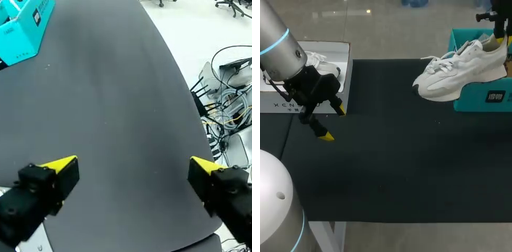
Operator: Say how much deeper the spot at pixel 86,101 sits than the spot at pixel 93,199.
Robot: around 6.4 cm
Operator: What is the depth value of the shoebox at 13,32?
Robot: around 27.8 cm
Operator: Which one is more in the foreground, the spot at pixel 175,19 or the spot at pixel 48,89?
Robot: the spot at pixel 48,89
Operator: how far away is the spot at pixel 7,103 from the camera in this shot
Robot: around 34.3 cm
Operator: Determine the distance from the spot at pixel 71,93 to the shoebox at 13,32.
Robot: around 26.1 cm
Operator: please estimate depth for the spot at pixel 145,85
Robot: around 34.7 cm
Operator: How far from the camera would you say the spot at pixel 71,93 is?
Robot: around 34.5 cm
